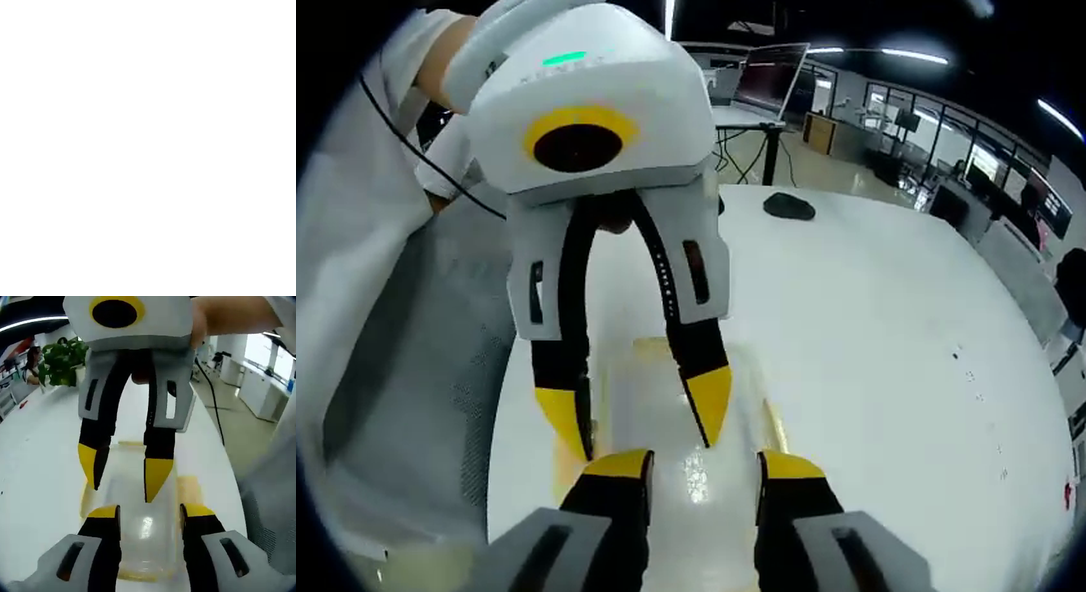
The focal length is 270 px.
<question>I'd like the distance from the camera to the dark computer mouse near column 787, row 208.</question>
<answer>I'd say 47.3 centimeters.</answer>
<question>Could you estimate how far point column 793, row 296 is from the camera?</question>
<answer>Point column 793, row 296 sits about 32.7 centimeters away.</answer>
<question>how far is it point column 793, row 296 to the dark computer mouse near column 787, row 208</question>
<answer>I get 22.8 centimeters.</answer>
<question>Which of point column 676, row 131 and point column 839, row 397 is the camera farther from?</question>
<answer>Point column 839, row 397 is deeper.</answer>
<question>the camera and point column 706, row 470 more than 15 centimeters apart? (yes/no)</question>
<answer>yes</answer>
